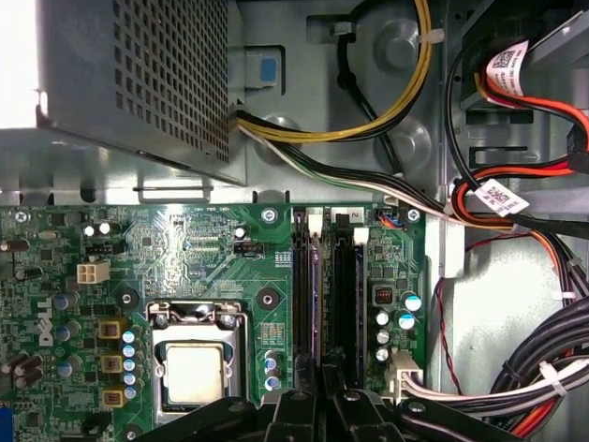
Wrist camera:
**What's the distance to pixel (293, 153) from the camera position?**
18.2 centimetres

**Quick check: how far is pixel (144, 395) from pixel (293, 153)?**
14.9 centimetres

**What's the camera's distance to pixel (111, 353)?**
19.1 centimetres

